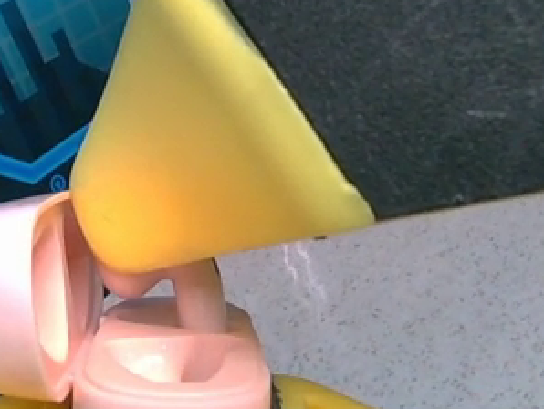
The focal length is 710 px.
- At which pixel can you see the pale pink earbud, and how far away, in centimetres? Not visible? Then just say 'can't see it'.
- (198, 305), 8.3 centimetres
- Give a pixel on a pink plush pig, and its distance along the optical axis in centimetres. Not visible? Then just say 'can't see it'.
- can't see it
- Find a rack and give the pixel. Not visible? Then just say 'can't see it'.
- can't see it
